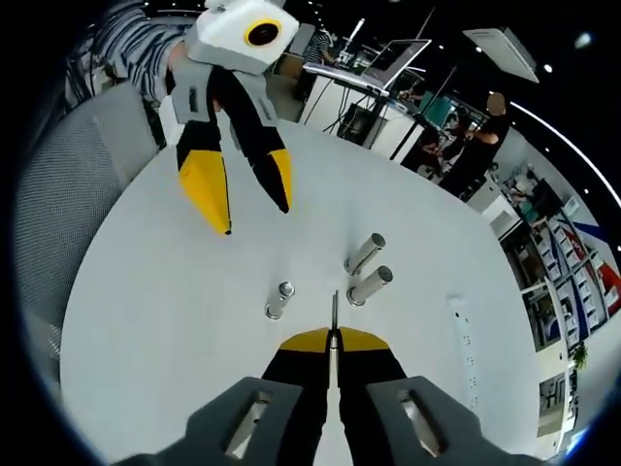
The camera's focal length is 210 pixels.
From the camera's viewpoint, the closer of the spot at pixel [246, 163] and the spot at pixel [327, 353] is the spot at pixel [327, 353].
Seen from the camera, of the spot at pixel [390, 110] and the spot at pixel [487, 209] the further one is the spot at pixel [487, 209].
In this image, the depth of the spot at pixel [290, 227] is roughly 277 mm.
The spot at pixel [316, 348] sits 84 mm from the camera.
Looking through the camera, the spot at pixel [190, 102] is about 87 mm away.
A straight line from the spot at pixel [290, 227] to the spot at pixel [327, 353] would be 214 mm long.
